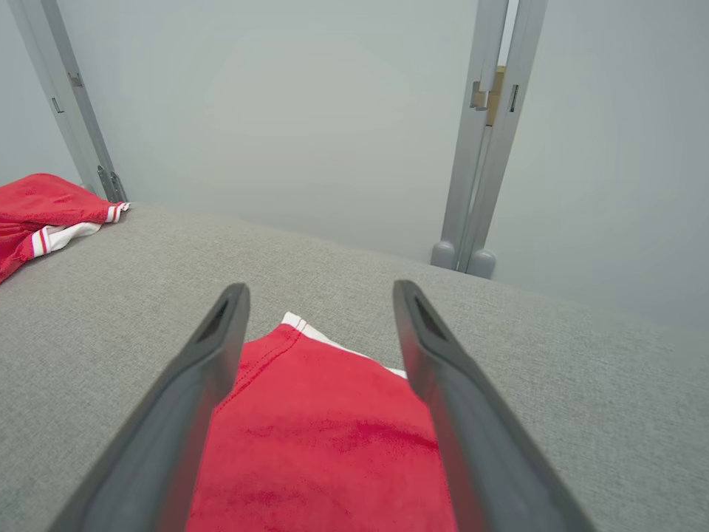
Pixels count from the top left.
Q: The spot at <679, 276> or the spot at <197, 147>, which one's closer?
A: the spot at <679, 276>
Q: Identify the one closer to the camera: the spot at <629, 330> or the spot at <434, 38>.
A: the spot at <629, 330>
Q: I'd like the distance from the camera to the spot at <644, 193>.
A: 0.528m
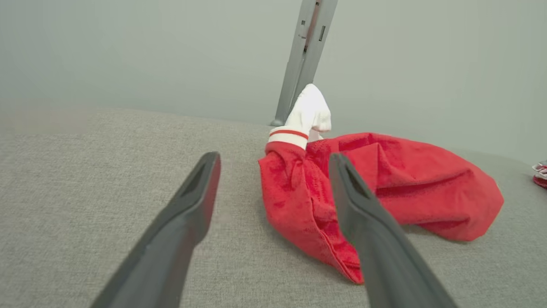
Q: The spot at <260, 248> or the spot at <283, 304>, which one's closer?
A: the spot at <283, 304>
Q: Identify the one closer to the camera: the spot at <197, 231> or the spot at <209, 86>.
A: the spot at <197, 231>
Q: I'd like the distance from the camera to the spot at <252, 171>.
A: 0.318m
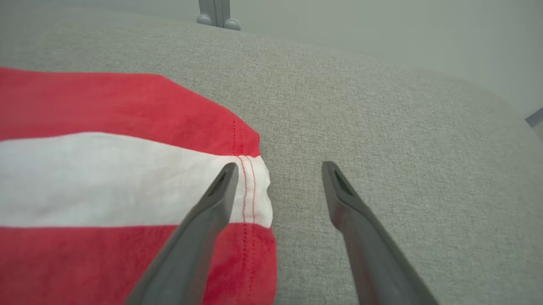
Q: The spot at <399, 220> or the spot at <295, 38>, which one's closer?
A: the spot at <399, 220>
Q: Identify the one closer to the camera: the spot at <438, 78> or the spot at <395, 216>.
A: the spot at <395, 216>
Q: I'd like the distance from the camera to the spot at <467, 96>.
A: 0.260m
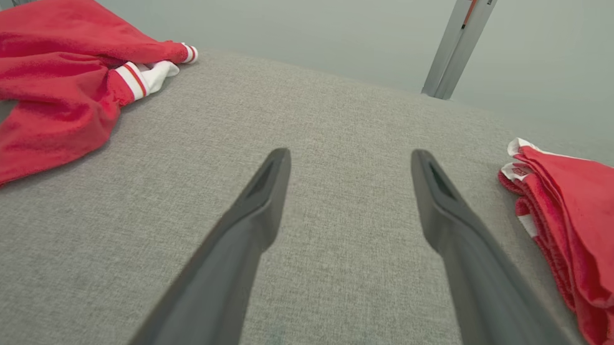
Q: The spot at <312, 256> or the spot at <279, 34>, which one's closer?
A: the spot at <312, 256>
Q: Identify the one closer to the camera: the spot at <309, 11> or the spot at <379, 246>.
A: the spot at <379, 246>
Q: I'd like the distance from the camera to the spot at <548, 70>.
A: 0.602m
